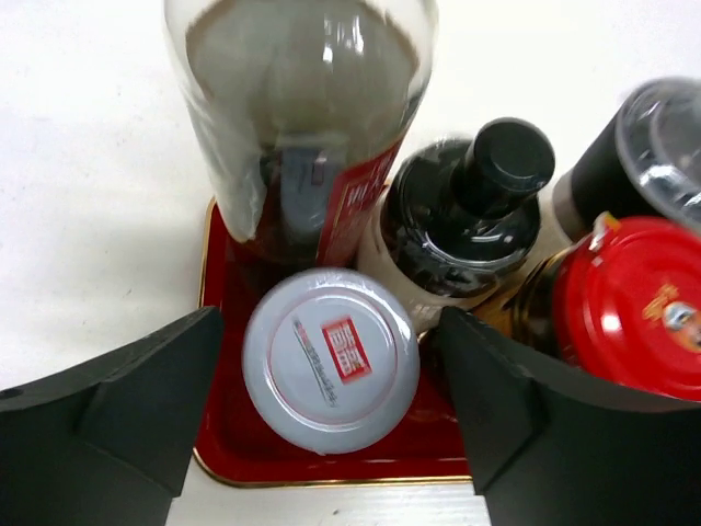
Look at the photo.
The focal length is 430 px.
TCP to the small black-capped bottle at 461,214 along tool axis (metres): 0.023
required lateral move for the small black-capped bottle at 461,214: right
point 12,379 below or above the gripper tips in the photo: below
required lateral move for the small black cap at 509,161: right
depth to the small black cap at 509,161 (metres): 0.124
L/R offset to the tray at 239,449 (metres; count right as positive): -0.048
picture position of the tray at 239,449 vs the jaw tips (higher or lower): lower
